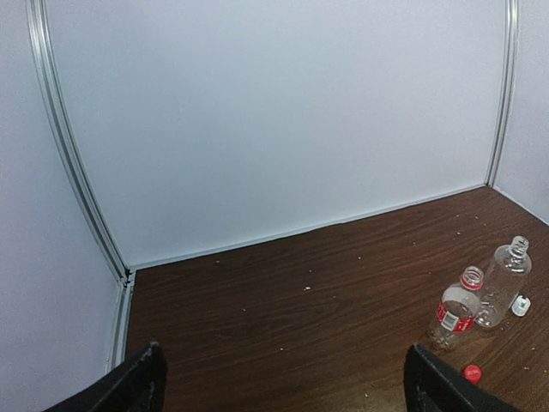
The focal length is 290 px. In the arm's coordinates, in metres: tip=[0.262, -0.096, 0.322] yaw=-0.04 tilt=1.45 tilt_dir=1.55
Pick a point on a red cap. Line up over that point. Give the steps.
Red cap: at (472, 369)
Going straight down, the gripper lands: below the picture
Gap right in the picture ≈ 0.259 m
Gap up in the picture ≈ 0.111 m
Picture right, in the arm's axes = (cos(yaw), sin(yaw)) = (cos(-0.04), sin(-0.04)) = (0.999, -0.040)
Picture up, in the arm's axes = (-sin(yaw), cos(yaw)) = (0.040, 0.999)
Move = gap right × picture right + gap up × picture up = 0.259 × (0.999, -0.040) + 0.111 × (0.040, 0.999) = (0.263, 0.101) m
Goal = tip + move = (0.262, -0.096) + (0.263, 0.101) = (0.525, 0.005) m
Length of the move = √(0.263² + 0.101²) = 0.282 m
Lined up to begin with (within 0.02 m)? 0.282 ≥ 0.02, so no
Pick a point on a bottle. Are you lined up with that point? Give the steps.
Bottle: at (509, 268)
Going straight down, the gripper lands: below the picture
Gap right in the picture ≈ 0.321 m
Gap up in the picture ≈ 0.196 m
Picture right, in the arm's axes = (cos(yaw), sin(yaw)) = (cos(-0.04), sin(-0.04)) = (0.999, -0.040)
Picture up, in the arm's axes = (-sin(yaw), cos(yaw)) = (0.040, 0.999)
Move = gap right × picture right + gap up × picture up = 0.321 × (0.999, -0.040) + 0.196 × (0.040, 0.999) = (0.329, 0.183) m
Goal = tip + move = (0.262, -0.096) + (0.329, 0.183) = (0.591, 0.087) m
Length of the move = √(0.329² + 0.183²) = 0.376 m
Lined up (within 0.02 m)? 0.376 ≥ 0.02, so no
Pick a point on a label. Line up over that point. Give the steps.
Label: at (455, 324)
Going straight down, the gripper lands: below the picture
Gap right in the picture ≈ 0.219 m
Gap up in the picture ≈ 0.158 m
Picture right, in the arm's axes = (cos(yaw), sin(yaw)) = (cos(-0.04), sin(-0.04)) = (0.999, -0.040)
Picture up, in the arm's axes = (-sin(yaw), cos(yaw)) = (0.040, 0.999)
Move = gap right × picture right + gap up × picture up = 0.219 × (0.999, -0.040) + 0.158 × (0.040, 0.999) = (0.225, 0.149) m
Goal = tip + move = (0.262, -0.096) + (0.225, 0.149) = (0.487, 0.053) m
Length of the move = √(0.225² + 0.149²) = 0.270 m
Lined up to begin with (within 0.02 m)? 0.270 ≥ 0.02, so no
